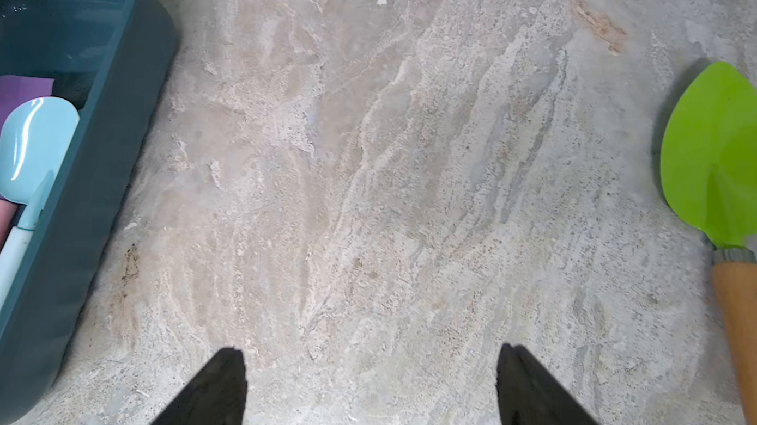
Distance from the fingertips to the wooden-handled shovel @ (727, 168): 26 cm.
